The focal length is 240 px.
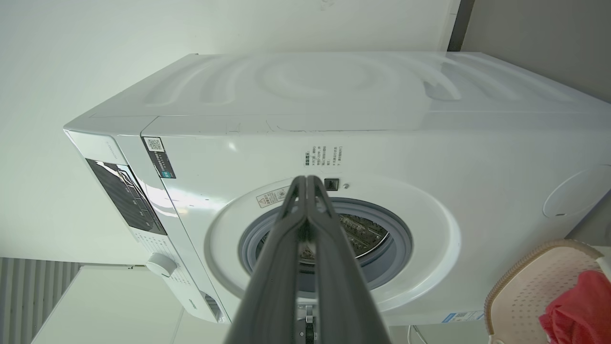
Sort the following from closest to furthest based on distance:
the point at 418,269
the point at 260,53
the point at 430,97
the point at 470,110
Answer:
the point at 470,110, the point at 430,97, the point at 418,269, the point at 260,53

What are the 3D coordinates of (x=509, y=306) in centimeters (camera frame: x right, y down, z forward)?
(42.2, 28.4, 46.0)

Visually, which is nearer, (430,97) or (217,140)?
(217,140)

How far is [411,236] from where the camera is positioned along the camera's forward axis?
0.444 metres

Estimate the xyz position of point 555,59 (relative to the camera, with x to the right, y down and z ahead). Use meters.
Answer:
(0.525, -0.224, 0.462)

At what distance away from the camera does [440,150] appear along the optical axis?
30.2 centimetres

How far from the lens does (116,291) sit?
1.378 m

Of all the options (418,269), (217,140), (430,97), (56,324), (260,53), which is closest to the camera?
(217,140)

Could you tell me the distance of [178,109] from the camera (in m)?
0.342

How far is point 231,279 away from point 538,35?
0.881m

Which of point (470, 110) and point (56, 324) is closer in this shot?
point (470, 110)

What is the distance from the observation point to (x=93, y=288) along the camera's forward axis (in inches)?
54.78

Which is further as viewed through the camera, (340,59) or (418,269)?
(340,59)

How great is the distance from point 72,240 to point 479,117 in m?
1.967

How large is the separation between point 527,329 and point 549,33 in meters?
0.619

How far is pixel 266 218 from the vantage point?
16.03 inches

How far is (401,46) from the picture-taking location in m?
0.763

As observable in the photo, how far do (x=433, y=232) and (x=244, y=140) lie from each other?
0.375m

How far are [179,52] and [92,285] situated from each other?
5.189 ft

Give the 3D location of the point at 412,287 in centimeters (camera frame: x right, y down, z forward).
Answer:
(25.6, 28.2, 54.9)

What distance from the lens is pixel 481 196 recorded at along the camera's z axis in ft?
1.153

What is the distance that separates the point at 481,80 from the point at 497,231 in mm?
293

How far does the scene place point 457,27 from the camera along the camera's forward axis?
0.722 meters
